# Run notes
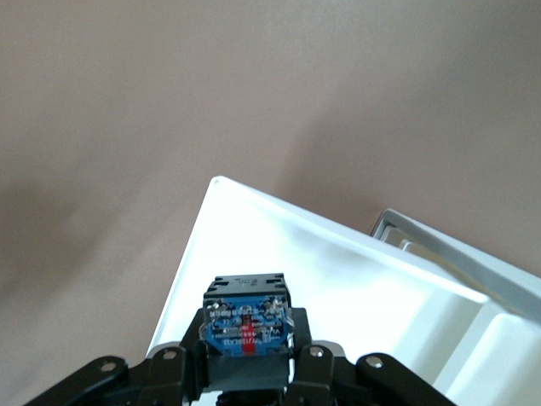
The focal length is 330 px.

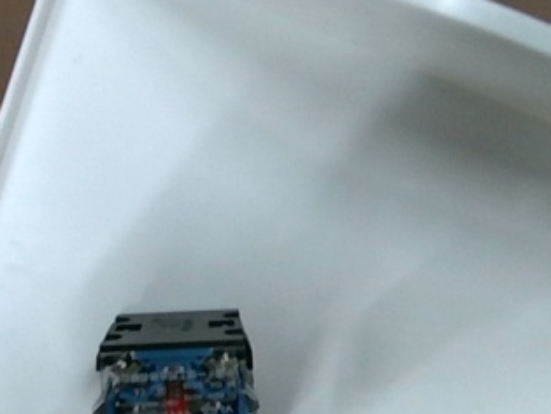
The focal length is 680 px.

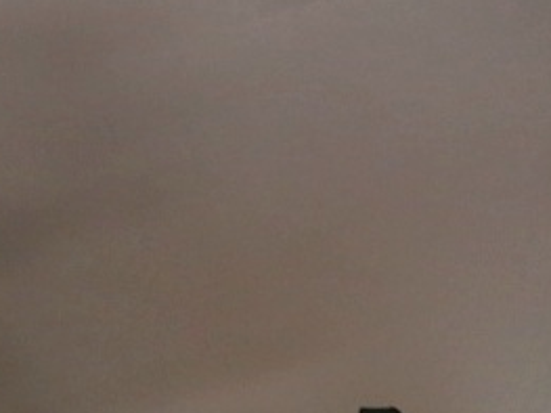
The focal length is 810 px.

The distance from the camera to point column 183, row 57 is 21 inches.
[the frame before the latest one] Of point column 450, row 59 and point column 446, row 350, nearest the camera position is point column 450, row 59.
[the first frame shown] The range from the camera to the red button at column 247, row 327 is 5 inches.
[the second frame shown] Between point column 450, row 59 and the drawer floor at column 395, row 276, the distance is 3 inches.
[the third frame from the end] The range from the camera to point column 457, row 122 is 14 inches.
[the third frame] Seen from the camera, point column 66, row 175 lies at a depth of 22 inches.
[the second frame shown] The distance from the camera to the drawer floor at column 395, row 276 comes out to 8 inches.
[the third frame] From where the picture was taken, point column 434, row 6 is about 22 inches away.
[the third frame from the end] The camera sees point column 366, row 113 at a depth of 14 inches.
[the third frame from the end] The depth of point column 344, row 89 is 14 inches.
